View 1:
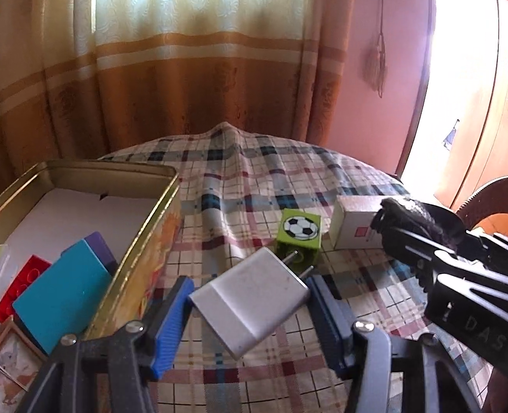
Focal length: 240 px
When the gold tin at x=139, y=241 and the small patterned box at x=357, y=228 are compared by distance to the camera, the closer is the gold tin.
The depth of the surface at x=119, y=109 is 490 mm.
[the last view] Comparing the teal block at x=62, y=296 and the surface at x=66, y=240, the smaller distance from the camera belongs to the teal block at x=62, y=296.
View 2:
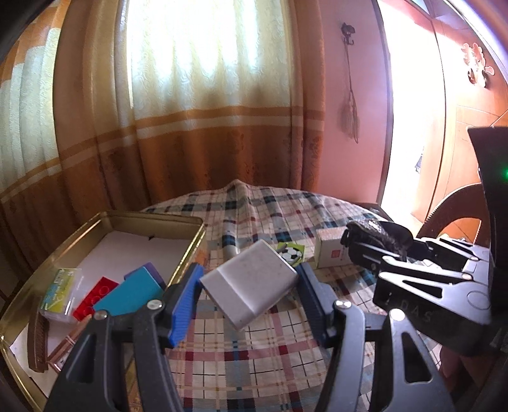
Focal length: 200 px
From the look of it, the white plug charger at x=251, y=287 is 97 mm from the camera.
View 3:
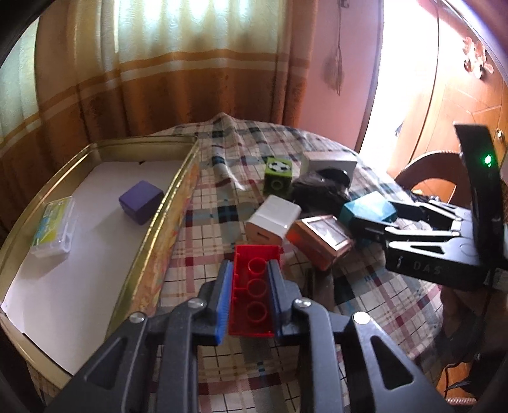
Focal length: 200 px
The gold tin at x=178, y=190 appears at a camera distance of 167 mm.
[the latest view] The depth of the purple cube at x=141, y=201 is 169 mm.
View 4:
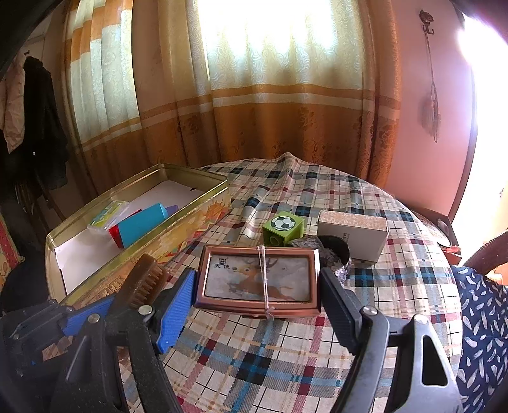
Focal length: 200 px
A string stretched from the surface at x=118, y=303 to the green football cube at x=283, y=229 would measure 166 mm.
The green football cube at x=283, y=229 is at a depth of 201 mm.
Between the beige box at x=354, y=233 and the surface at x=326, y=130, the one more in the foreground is the beige box at x=354, y=233.
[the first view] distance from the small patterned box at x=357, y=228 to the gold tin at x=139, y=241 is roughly 162 mm
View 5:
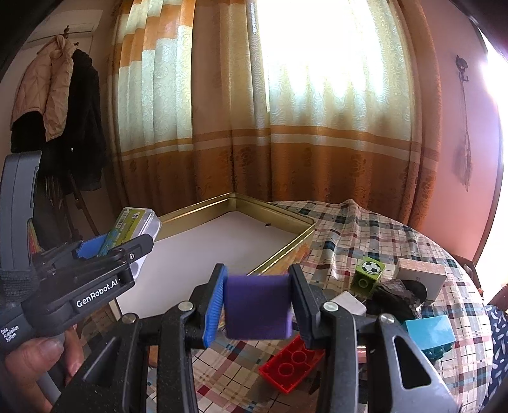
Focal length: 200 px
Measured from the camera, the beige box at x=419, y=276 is 170 mm away.
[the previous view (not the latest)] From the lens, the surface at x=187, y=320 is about 155 mm away.
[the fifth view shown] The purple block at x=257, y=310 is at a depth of 95 mm.
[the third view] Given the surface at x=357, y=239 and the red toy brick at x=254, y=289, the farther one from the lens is the surface at x=357, y=239.
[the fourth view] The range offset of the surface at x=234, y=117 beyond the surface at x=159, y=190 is 271 mm.
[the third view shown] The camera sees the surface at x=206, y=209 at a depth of 208 mm.
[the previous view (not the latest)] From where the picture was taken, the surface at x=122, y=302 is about 101 mm away.
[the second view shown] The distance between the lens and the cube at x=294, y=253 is 201 mm.
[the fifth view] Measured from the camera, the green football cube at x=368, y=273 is 197 mm away.
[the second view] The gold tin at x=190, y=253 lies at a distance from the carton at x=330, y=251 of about 153 mm.
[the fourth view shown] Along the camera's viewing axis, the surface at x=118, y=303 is 100 mm out.
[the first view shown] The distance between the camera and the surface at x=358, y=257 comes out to 189 mm.
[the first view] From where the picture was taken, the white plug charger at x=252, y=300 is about 98 mm away.
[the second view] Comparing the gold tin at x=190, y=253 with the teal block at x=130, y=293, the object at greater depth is the gold tin.
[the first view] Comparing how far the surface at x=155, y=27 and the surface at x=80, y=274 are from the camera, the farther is the surface at x=155, y=27.
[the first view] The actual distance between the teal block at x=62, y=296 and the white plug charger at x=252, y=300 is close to 100 mm.
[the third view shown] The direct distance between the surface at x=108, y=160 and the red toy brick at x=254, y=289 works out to 302 mm.
